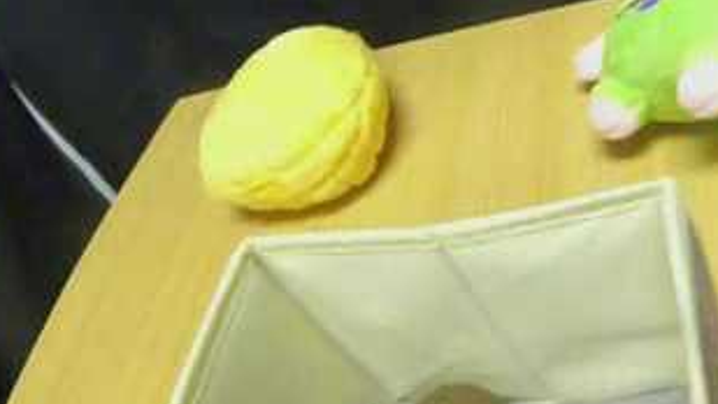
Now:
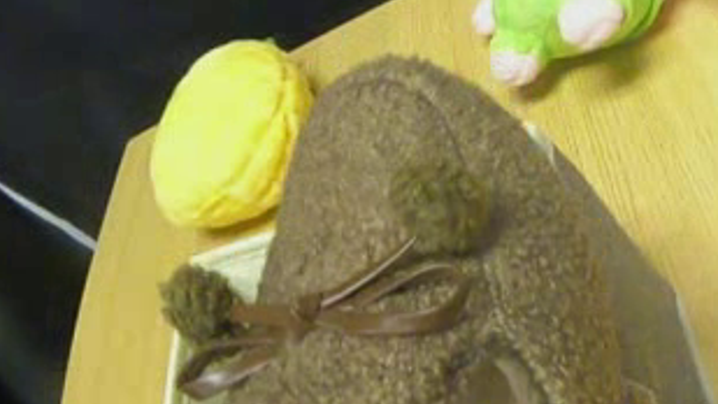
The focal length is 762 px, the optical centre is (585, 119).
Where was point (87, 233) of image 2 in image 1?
[108, 181]
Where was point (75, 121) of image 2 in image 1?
[127, 67]
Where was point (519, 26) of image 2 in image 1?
[629, 78]
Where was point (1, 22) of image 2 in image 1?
out of view
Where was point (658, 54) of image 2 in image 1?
out of view
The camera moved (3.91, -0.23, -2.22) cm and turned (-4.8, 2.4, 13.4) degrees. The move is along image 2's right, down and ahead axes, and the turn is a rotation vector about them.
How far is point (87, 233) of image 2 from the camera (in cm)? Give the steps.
In image 1: (108, 181)
Lens distortion: too large to triangulate
Depth by eye ~ 101.0 cm
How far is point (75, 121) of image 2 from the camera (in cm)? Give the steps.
In image 1: (127, 67)
Lens distortion: too large to triangulate
Depth by eye ~ 87.1 cm
